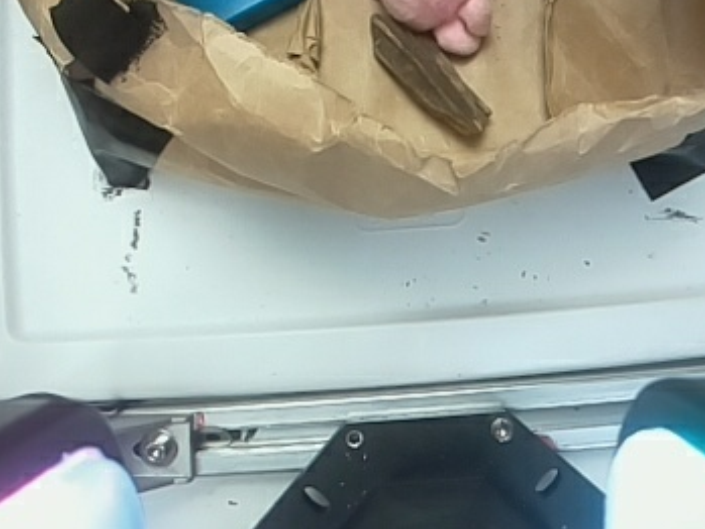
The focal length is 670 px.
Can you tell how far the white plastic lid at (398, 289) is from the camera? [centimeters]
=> 29.2 centimeters
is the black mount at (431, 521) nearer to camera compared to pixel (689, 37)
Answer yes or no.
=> Yes
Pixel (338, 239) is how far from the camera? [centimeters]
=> 29.3 centimeters
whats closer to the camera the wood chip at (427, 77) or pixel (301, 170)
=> Pixel (301, 170)
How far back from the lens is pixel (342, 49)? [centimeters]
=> 29.1 centimeters
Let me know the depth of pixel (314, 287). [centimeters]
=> 29.3 centimeters
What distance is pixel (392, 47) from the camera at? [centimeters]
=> 28.1 centimeters
